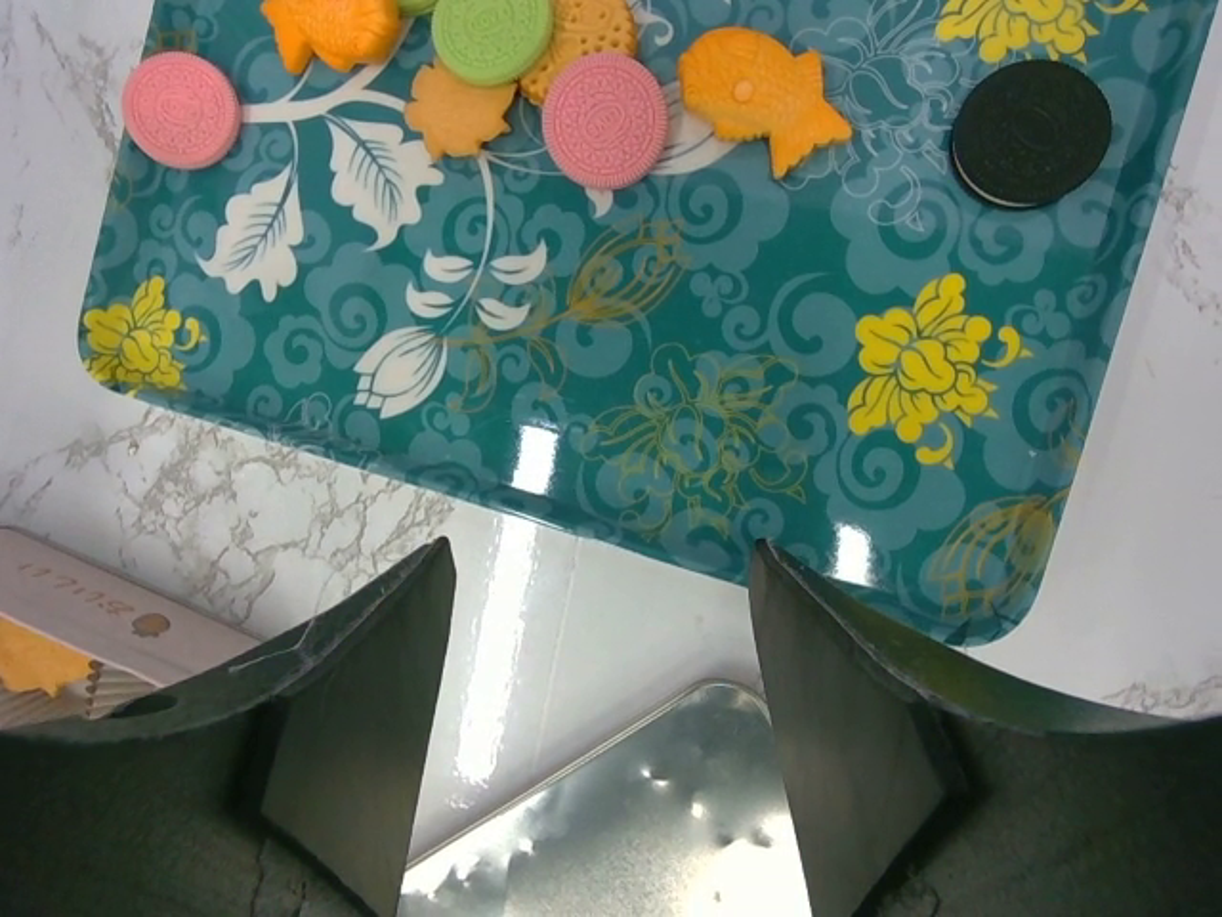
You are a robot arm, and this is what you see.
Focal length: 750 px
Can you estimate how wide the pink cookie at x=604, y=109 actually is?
approx. 43 mm
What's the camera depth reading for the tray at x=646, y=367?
approx. 272 mm
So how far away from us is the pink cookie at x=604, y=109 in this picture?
approx. 258 mm
